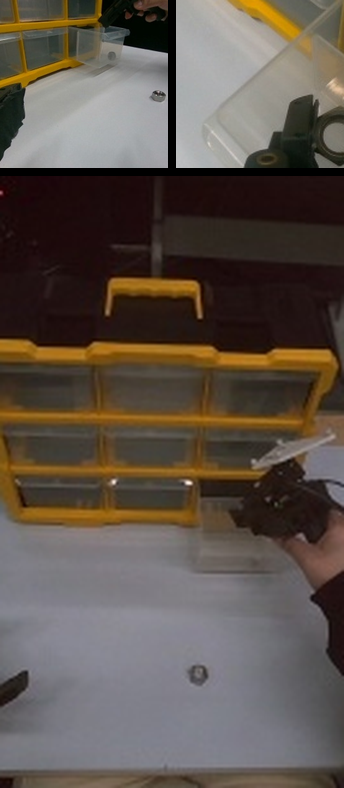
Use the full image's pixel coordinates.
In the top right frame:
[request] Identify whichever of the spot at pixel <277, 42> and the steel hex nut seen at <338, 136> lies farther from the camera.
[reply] the spot at pixel <277, 42>
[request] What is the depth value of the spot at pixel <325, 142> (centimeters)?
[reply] 8.4 cm
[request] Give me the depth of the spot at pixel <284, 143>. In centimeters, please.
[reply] 7.3 cm
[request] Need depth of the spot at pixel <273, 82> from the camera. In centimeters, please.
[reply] 14.7 cm
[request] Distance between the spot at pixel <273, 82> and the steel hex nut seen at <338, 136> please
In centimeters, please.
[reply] 6.9 cm
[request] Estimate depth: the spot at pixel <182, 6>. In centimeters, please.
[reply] 31.4 cm
